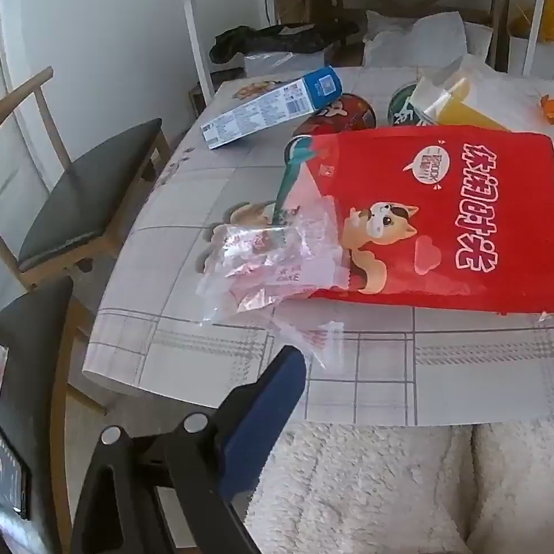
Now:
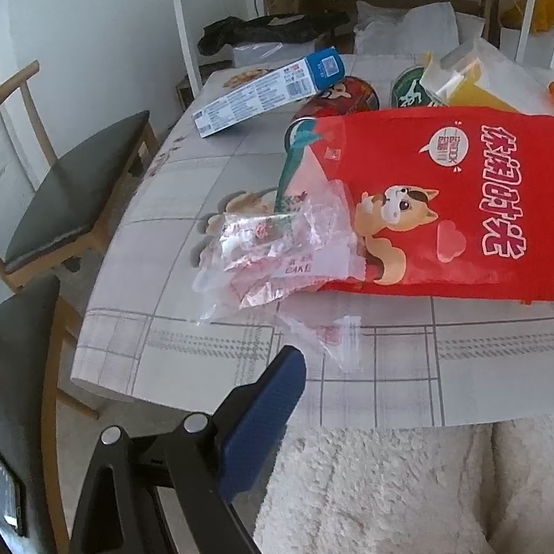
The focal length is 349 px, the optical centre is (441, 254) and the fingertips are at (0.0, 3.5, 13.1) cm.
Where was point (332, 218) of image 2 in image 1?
[320, 232]
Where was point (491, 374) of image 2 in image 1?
[465, 380]
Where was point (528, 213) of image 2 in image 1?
[501, 229]
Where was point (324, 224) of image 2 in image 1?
[313, 237]
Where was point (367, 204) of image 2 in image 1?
[354, 218]
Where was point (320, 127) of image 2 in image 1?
[316, 144]
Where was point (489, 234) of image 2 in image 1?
[463, 249]
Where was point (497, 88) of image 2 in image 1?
[483, 105]
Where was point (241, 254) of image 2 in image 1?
[241, 263]
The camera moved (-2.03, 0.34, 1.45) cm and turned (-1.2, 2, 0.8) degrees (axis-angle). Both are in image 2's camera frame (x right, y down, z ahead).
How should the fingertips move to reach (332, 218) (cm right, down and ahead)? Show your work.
Match in image 1: (320, 232)
Lens distortion: too large to triangulate
Depth: about 19.0 cm
Right of the camera: about -6.2 cm
Down from the camera: about -2.0 cm
Offset = (right, down, depth) - fingertips = (-6.2, -2.0, 19.0) - (0.0, 3.5, 13.1) = (-6.2, -5.5, 5.9) cm
Between the fingers? no
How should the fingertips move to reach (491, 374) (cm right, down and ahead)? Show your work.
Match in image 1: (465, 380)
Lens distortion: small
With the camera's turn undone = (465, 380) rotated by (1.2, -2, -0.8) degrees = (454, 371)
Parallax in x = 454 - 491 = -37 px
Pixels from centre = 454 - 441 = 13 px
Depth = (focal length * move right - pixels from centre * move ahead) / parallax = (349 * (-2.03) - 13 * 1.45) / (-37) = (-708.47 - 18.85) / (-37) = -727.32 / (-37) = 19.7 cm
Right of the camera: about 3.0 cm
Down from the camera: about 7.1 cm
Offset = (right, down, depth) - fingertips = (3.0, 7.1, 19.7) - (0.0, 3.5, 13.1) = (3.0, 3.6, 6.6) cm
Between the fingers? no
